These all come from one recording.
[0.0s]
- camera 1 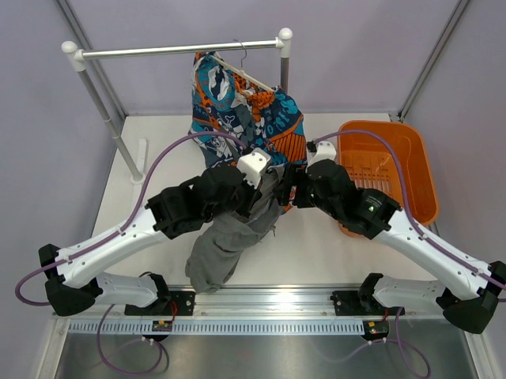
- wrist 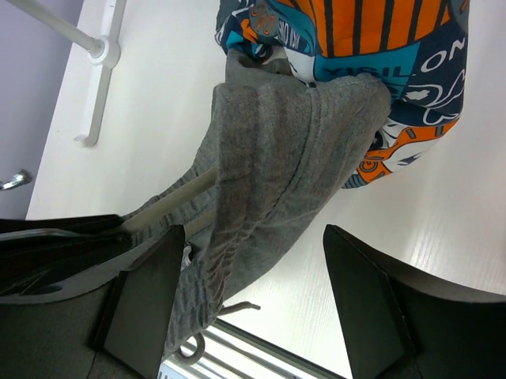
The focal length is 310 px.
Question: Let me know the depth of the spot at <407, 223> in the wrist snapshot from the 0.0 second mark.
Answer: 0.361 metres

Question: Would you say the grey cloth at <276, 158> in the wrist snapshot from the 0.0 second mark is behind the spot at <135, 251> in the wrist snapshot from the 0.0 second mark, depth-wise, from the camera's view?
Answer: yes

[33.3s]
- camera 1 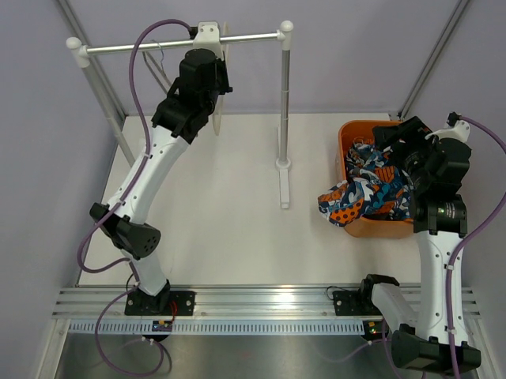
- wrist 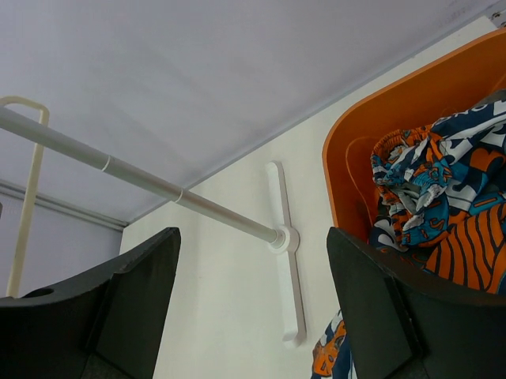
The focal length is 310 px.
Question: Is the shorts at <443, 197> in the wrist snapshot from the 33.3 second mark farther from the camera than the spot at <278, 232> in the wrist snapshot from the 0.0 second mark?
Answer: yes

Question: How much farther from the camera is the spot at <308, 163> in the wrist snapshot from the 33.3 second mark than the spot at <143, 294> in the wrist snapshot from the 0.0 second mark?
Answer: 0.547 metres

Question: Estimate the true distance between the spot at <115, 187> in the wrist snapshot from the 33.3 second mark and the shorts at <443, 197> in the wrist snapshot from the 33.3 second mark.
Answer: 0.857 metres

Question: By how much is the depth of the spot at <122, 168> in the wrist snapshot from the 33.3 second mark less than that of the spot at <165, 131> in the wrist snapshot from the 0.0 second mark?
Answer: 0.156 metres

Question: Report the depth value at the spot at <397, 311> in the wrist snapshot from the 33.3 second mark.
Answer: 0.077 metres

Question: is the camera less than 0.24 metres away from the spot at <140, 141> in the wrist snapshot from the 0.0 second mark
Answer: no

